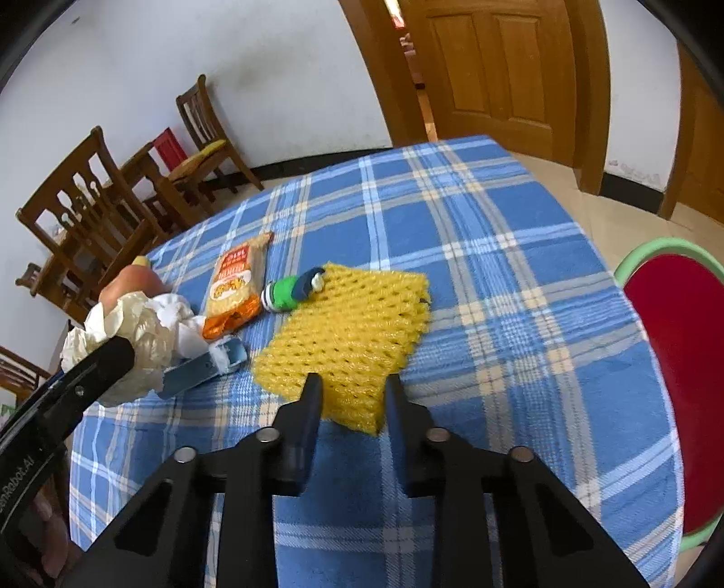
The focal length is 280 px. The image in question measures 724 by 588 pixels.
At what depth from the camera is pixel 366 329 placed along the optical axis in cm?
13.5

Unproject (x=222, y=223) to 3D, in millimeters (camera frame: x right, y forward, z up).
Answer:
(-157, 294, 102)

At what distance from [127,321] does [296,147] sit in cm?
162.7

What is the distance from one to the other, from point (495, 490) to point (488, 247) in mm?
139

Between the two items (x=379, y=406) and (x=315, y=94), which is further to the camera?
(x=315, y=94)

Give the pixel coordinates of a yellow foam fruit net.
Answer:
(353,330)

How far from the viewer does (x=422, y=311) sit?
0.137 metres

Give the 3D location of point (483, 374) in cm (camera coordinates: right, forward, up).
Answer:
(5.9, 11.7, -3.0)

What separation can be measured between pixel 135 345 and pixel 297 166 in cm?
170.4

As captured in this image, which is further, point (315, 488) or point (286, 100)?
point (286, 100)

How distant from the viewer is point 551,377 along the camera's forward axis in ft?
0.339

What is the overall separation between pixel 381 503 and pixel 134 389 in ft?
0.433

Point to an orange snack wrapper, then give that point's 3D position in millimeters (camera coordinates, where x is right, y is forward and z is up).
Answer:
[235,285], at (-82, 178, 16)

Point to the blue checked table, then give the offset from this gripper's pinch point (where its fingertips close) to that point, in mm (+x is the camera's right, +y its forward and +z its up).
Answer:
(498, 226), offset (94, 35, 92)

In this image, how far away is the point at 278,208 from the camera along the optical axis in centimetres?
26.5

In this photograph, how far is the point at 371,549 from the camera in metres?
0.087

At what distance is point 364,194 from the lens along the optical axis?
23.1 cm

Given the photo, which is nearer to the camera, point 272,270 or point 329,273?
point 329,273

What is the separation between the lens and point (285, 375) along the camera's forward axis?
0.136 meters

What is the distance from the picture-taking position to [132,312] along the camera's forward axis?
4.33 inches
